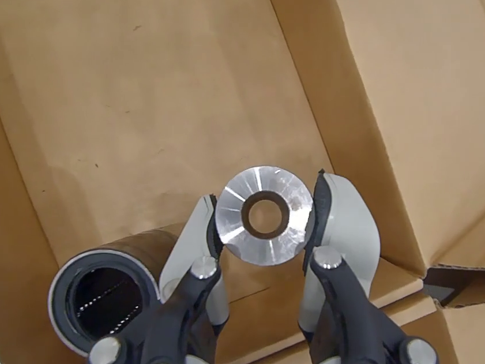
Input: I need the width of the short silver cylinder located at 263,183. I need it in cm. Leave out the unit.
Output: 3.7
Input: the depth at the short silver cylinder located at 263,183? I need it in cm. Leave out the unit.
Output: 10.9
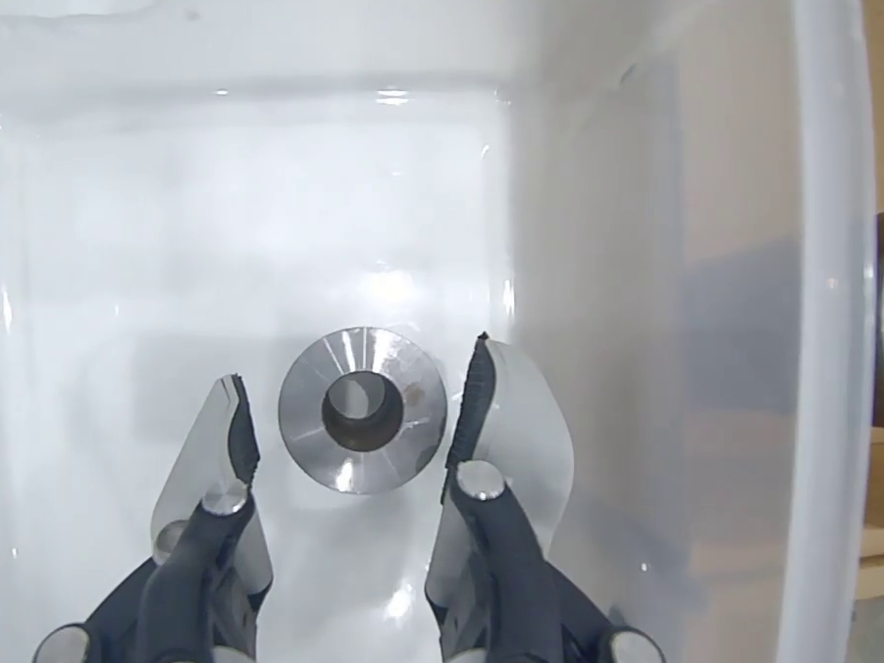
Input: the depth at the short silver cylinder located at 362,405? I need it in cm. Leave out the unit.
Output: 10.9
